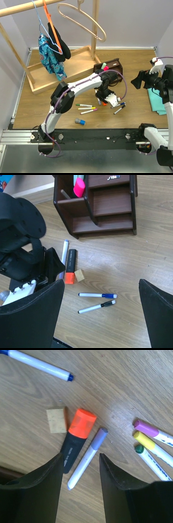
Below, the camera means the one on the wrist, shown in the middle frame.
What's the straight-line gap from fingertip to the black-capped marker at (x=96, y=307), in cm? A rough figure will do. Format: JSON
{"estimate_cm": 26}
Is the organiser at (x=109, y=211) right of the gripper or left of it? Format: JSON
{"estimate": "right"}
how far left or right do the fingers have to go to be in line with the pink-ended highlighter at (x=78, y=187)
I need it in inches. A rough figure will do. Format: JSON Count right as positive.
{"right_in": -2}
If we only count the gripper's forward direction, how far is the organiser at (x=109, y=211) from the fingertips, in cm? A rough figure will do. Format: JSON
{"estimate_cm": 24}
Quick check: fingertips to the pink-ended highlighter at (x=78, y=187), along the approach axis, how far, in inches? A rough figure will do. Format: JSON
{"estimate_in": 9}
